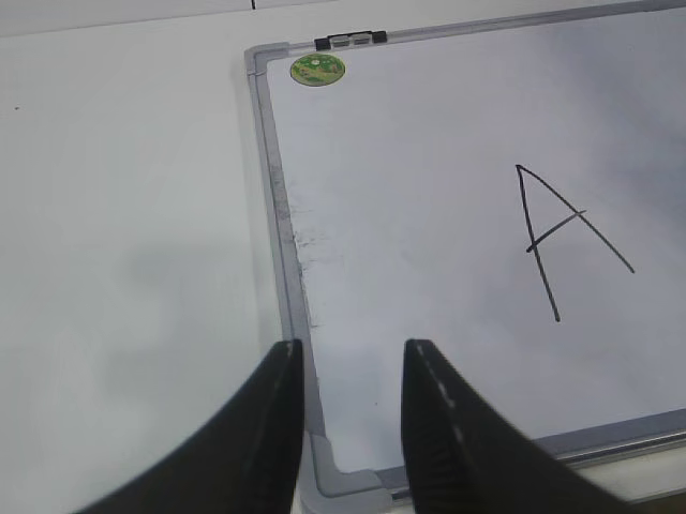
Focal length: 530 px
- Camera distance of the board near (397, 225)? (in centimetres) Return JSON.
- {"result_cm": 39.6}
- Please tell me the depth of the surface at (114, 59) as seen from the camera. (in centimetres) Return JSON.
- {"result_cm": 54.9}
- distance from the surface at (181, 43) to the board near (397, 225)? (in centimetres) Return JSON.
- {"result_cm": 33.5}
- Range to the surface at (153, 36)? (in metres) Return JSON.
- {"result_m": 0.572}
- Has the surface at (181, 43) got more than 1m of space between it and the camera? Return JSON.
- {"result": false}
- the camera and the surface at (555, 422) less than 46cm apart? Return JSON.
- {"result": true}
